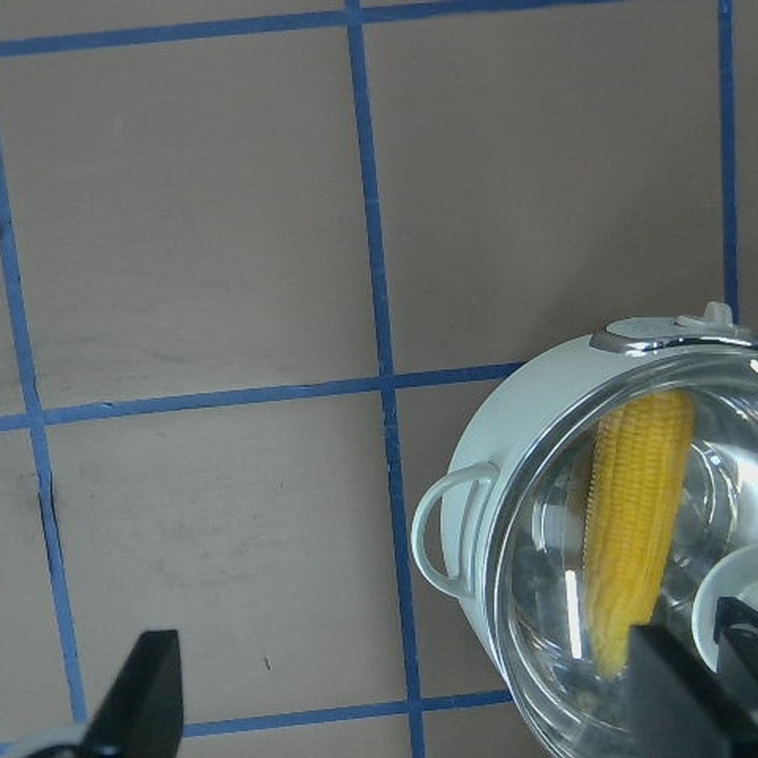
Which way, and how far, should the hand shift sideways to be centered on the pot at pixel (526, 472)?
Right by 82 mm.
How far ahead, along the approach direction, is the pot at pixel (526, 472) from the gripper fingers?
Approx. 210 mm.
